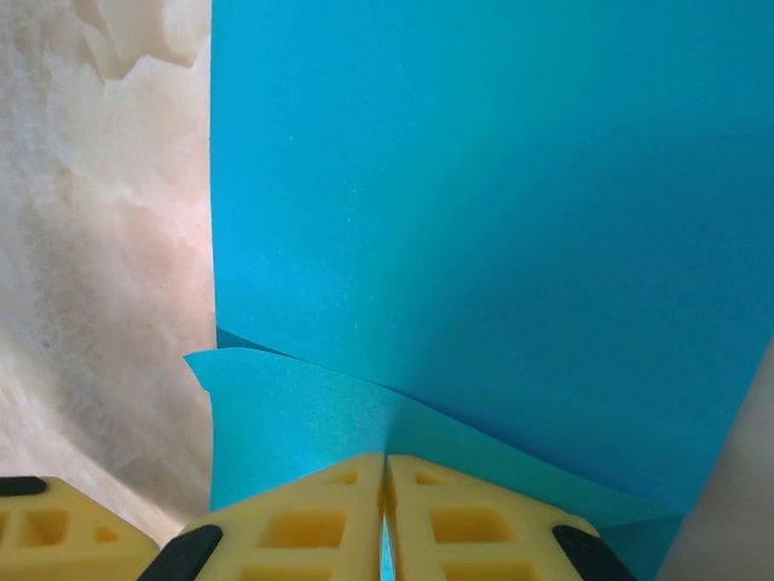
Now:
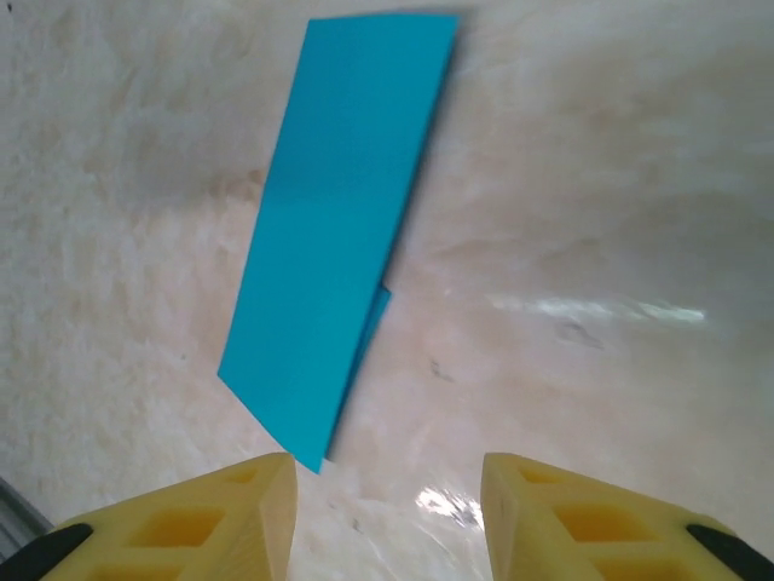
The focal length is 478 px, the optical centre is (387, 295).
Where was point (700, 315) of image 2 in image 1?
out of view
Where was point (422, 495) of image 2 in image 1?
out of view
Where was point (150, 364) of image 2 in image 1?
[8, 342]
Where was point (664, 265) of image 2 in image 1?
out of view
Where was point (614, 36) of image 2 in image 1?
out of view
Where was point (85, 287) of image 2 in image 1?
out of view
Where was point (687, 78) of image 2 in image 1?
out of view
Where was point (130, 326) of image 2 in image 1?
out of view
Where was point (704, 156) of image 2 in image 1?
out of view
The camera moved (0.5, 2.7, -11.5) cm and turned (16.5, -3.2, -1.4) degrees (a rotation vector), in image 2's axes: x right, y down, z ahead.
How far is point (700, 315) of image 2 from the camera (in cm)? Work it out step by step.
Match in image 1: out of view, so can't triangulate
Depth ≈ 13.2 cm
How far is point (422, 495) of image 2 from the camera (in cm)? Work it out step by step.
Match in image 1: out of view, so can't triangulate
Depth ≈ 18.4 cm
